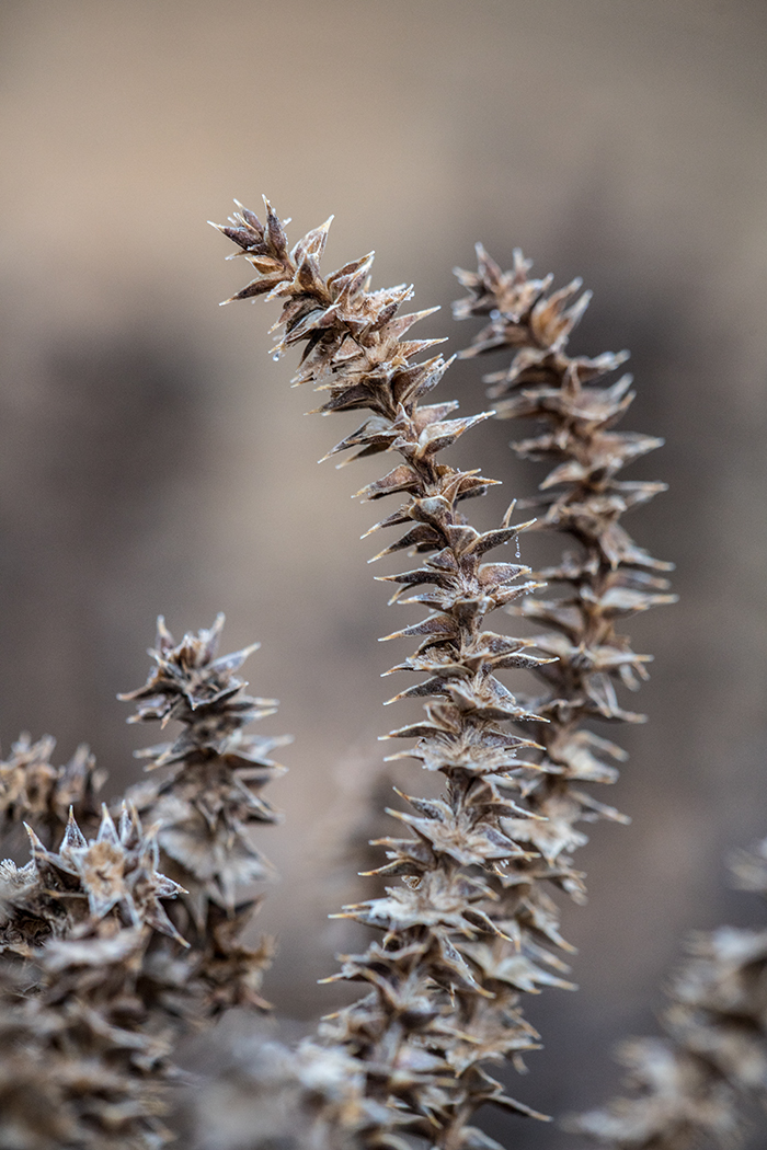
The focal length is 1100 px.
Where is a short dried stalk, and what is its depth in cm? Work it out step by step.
Pixel: (210, 812)
Edges: (193, 636), (225, 1009)
Span in the image = sqrt((225 - 193)^2 + (1009 - 636)^2) = 374 px
Physical span ≈ 3.7 cm
Distance = focal length * physical span / span in the image = 1100 * 3.7 / 374 = 10.9 cm
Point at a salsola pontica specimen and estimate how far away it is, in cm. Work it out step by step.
Pixel: (583, 521)
Edges: (547, 277), (579, 894)
Span in the image = sqrt((579 - 547)^2 + (894 - 277)^2) = 618 px
Physical span ≈ 6.7 cm
Distance = focal length * physical span / span in the image = 1100 * 6.7 / 618 = 11.9 cm
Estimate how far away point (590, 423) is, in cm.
11.9
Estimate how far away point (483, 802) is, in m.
0.097
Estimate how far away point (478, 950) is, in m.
0.109
